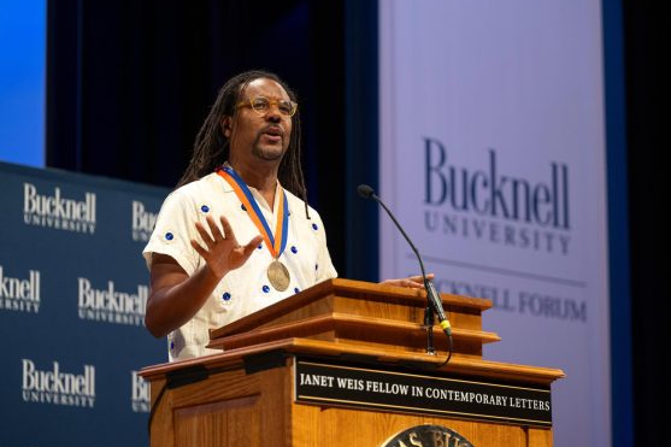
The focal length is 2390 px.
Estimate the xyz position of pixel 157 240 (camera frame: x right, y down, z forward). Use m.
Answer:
(-0.34, 0.03, 4.58)

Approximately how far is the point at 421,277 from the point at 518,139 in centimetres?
527

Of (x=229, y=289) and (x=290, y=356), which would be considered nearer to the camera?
(x=290, y=356)

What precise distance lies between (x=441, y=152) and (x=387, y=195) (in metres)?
0.52

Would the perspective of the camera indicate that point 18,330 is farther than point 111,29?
No

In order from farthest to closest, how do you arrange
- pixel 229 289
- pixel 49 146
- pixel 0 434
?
pixel 49 146, pixel 0 434, pixel 229 289

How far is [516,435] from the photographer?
4.22 m

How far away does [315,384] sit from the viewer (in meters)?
3.73

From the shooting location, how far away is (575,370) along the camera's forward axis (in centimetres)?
934

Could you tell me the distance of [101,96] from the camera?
25.8ft

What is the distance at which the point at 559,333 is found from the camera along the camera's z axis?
9.28 meters

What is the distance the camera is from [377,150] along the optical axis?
851cm

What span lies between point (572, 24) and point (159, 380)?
6044mm

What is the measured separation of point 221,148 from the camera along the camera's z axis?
5185 millimetres

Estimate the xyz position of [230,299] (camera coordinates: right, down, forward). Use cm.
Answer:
(-20, 15, 462)

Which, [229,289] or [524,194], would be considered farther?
[524,194]

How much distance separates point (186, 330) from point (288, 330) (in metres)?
0.64

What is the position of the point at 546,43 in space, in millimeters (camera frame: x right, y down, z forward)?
(863, -735, 9803)

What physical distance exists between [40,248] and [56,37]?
1.34 m

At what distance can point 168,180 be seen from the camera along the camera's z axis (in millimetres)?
8124

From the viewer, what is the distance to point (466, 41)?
9.29 metres

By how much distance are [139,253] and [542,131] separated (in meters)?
2.87

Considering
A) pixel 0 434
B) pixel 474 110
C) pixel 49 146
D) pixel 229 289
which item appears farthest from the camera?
pixel 474 110
